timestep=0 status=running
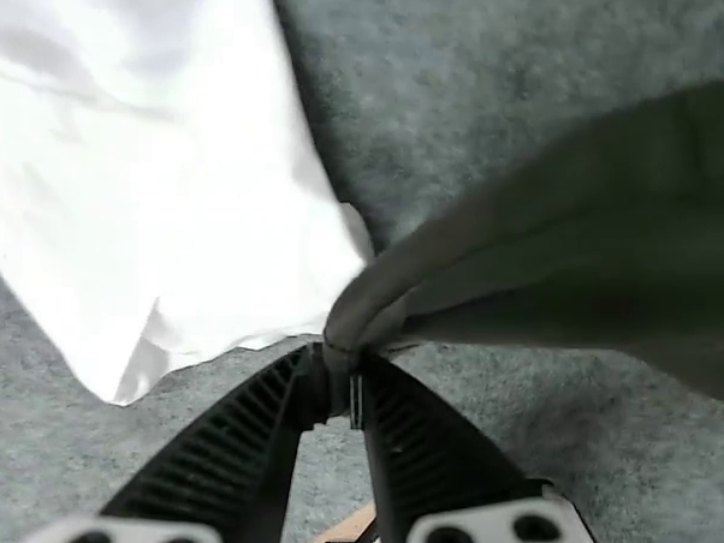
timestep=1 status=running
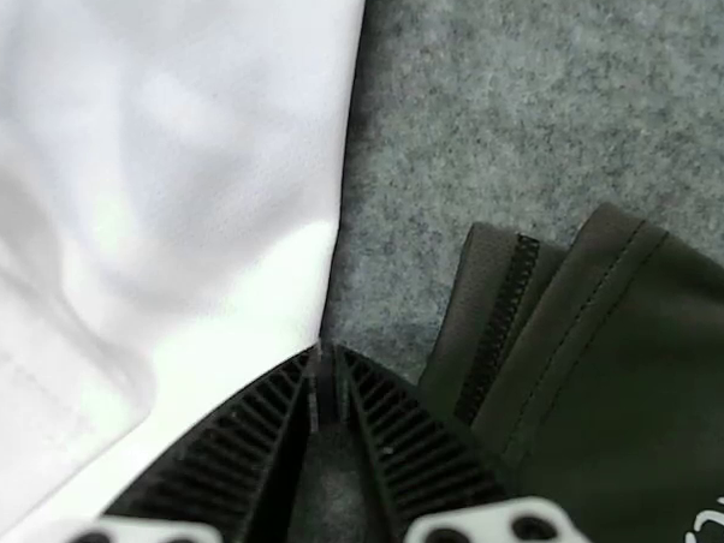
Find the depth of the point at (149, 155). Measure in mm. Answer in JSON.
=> {"value_mm": 128}
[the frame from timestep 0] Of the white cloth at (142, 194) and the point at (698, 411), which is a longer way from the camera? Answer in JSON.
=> {"value": "point at (698, 411)"}
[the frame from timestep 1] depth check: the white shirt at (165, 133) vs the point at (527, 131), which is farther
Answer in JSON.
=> {"value": "point at (527, 131)"}
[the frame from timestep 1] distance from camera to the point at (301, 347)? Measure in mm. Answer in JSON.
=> {"value_mm": 135}
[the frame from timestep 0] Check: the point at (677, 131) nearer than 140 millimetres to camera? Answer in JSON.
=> {"value": false}
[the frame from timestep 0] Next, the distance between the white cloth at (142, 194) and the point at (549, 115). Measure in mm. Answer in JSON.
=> {"value_mm": 141}
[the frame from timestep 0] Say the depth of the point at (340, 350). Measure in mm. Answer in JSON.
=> {"value_mm": 132}
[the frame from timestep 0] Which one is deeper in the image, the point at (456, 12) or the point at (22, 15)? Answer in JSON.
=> {"value": "point at (456, 12)"}
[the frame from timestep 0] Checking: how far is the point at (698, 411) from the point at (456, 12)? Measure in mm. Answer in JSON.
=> {"value_mm": 198}
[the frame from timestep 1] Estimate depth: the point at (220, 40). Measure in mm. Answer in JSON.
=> {"value_mm": 133}
